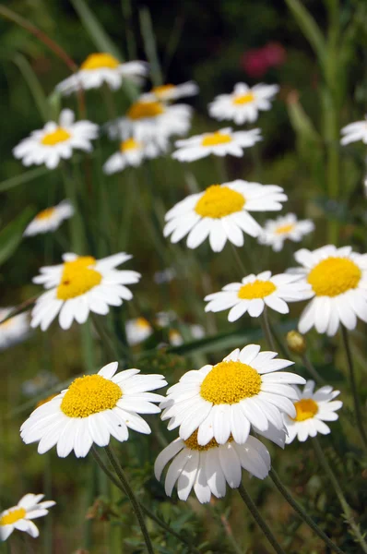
Q: What's the span of the yellow pollen disc at pixel (89, 396) along its longest direction? Reply in plain English.
A: The longest visible dimension of the yellow pollen disc at pixel (89, 396) is 0.6 inches.
Q: What would the daisy at pixel (94, 412) measure tip to tip? Reply in plain English.
A: At full length, the daisy at pixel (94, 412) measures close to 1.5 inches.
Q: Check the length of the yellow flower center at pixel (230, 383). Reply in plain English.
A: In the real world, the longest dimension of the yellow flower center at pixel (230, 383) is about 0.6 inches.
Q: From this vantage point, how far off is the yellow flower center at pixel (230, 383)? Reply in plain English.
A: The camera sees the yellow flower center at pixel (230, 383) at a depth of 10.2 inches.
